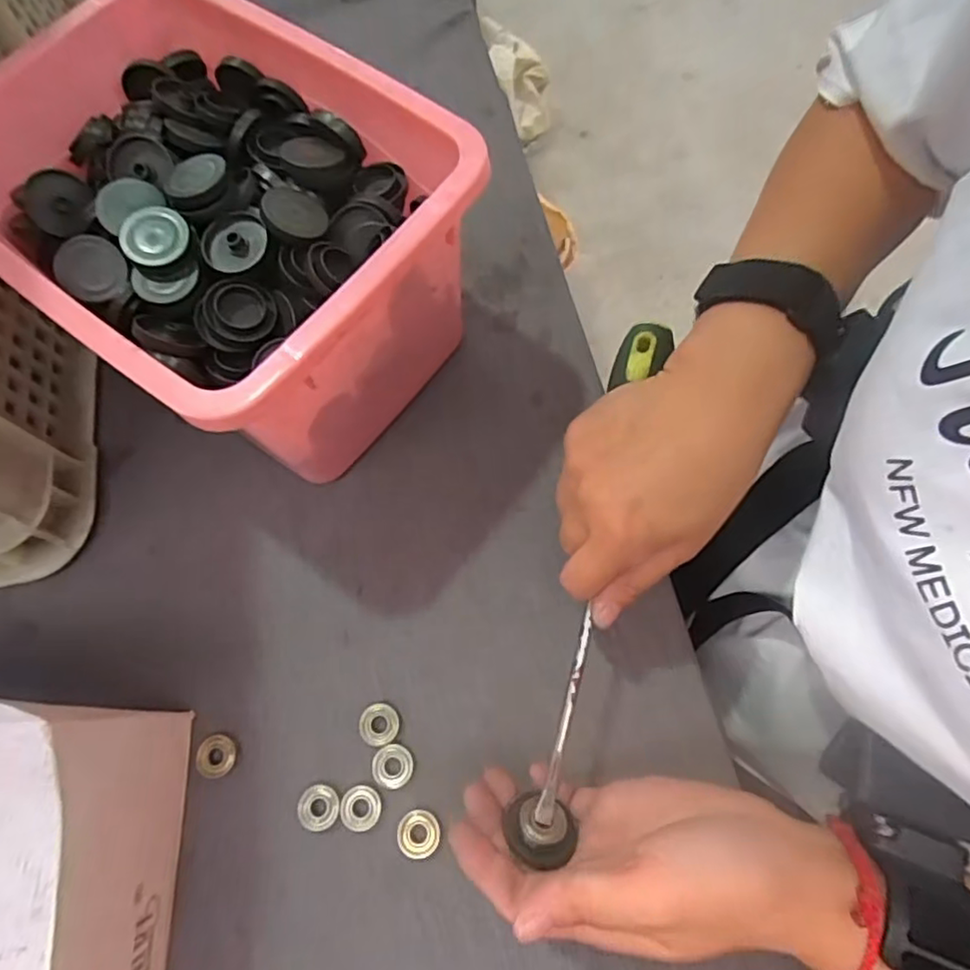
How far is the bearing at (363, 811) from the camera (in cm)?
31.3
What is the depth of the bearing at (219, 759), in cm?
32.7
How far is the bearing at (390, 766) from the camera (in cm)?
31.9
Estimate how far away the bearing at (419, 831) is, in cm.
30.8
